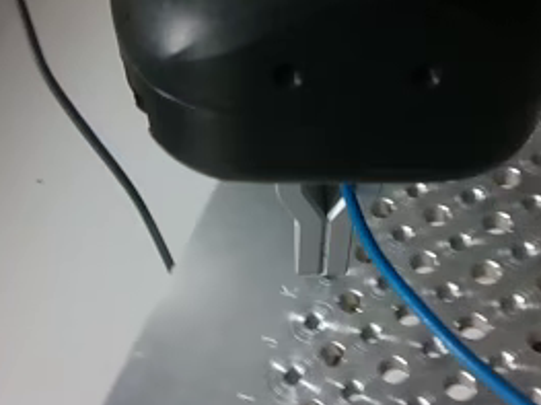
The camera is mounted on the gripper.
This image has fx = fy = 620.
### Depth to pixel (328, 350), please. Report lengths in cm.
About 20.2 cm

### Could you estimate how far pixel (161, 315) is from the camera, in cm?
About 22.8 cm

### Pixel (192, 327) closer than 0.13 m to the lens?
No

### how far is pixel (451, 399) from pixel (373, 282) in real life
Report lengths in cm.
About 4.7 cm

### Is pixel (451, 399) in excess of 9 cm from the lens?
Yes

